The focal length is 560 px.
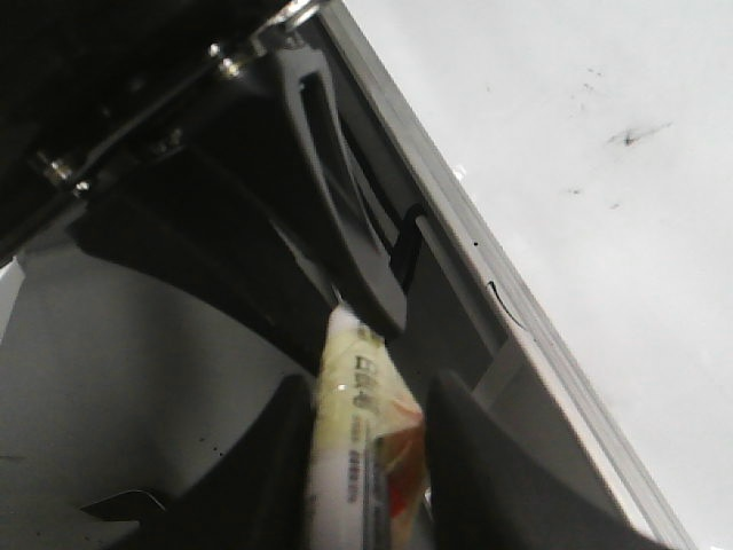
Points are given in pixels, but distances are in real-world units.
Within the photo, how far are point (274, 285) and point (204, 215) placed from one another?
0.92 inches

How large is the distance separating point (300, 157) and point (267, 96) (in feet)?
0.045

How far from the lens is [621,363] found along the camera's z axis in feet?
0.836

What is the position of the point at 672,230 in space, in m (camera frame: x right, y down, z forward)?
(0.137, -0.015, 0.258)

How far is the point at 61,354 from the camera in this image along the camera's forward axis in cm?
100.6

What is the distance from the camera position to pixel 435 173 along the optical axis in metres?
0.335

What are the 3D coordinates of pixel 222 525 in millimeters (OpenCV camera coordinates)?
(-17, 30, 65)

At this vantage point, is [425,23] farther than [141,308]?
No

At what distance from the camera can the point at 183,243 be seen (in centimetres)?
12.2

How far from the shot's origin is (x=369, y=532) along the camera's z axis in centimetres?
8.8

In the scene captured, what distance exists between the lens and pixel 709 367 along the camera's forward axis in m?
0.237

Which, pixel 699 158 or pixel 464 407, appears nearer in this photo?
pixel 464 407

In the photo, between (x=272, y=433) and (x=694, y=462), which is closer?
(x=272, y=433)

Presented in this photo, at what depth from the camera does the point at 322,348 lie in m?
0.140

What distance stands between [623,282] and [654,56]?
4.56 inches

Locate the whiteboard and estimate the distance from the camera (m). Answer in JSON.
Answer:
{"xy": [597, 172], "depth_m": 0.283}

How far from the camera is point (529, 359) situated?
27.3 centimetres

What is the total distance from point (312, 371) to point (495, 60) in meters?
0.257
